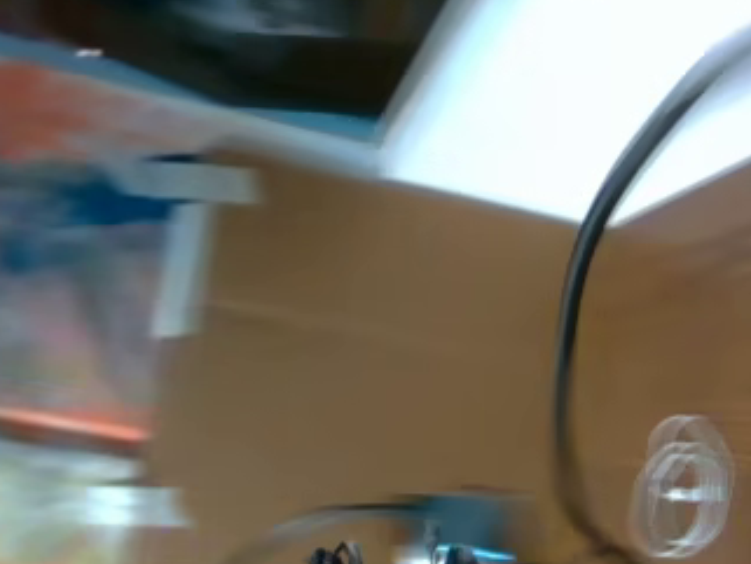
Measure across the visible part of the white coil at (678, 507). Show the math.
True size ≈ 16.1 cm
Edge pixels: (669, 557), (697, 417)
Apparent size = √((697 - 669)² + (557 - 417)²) = 143 px
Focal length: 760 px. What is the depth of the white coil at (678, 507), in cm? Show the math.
Distance from the camera = focal length · true size / apparent size = 760 · 16.1 / 143 = 85.6 cm
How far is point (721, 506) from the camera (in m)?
0.79
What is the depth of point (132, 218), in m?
1.04
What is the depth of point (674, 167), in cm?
90.4
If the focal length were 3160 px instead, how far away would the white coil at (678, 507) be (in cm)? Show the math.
Distance from the camera = focal length · true size / apparent size = 3160 · 16.1 / 143 = 355.8 cm
